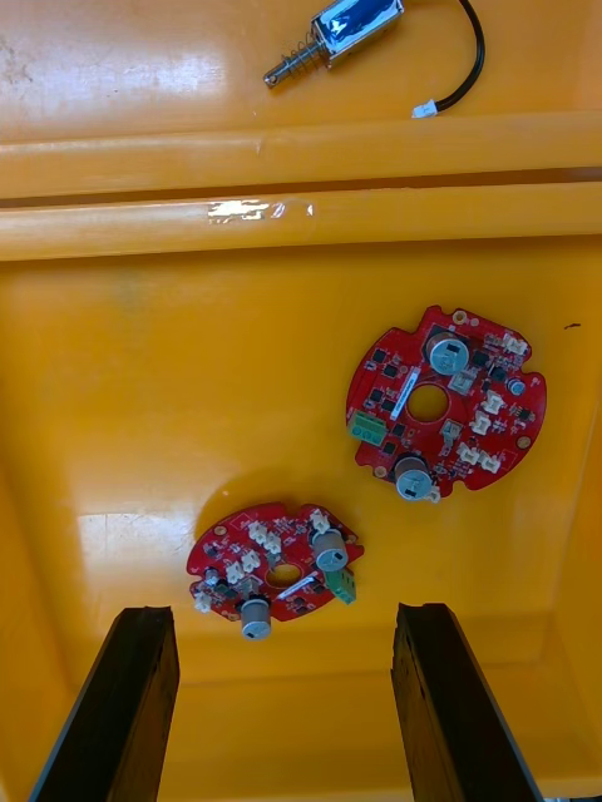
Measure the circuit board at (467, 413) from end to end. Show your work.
True size ≈ 9.1 cm
Edges: (359, 367), (533, 441)
Size in pixels = √((533 - 359)² + (441 - 367)²) = 189 px
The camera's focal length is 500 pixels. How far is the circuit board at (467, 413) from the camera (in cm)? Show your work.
Distance from the camera = focal length · true size / size in pixels = 500 · 9.1 / 189 = 24.1 cm
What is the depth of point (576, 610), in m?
0.276
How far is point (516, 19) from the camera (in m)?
0.183
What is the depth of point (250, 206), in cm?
14.4
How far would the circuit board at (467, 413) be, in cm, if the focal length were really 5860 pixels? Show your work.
Distance from the camera = focal length · true size / size in pixels = 5860 · 9.1 / 189 = 282.1 cm
